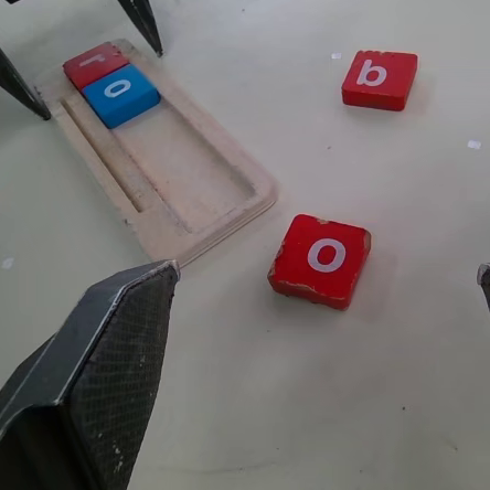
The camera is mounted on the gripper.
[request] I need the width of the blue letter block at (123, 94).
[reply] 3.2 cm
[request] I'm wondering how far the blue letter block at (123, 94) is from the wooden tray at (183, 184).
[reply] 7.3 cm
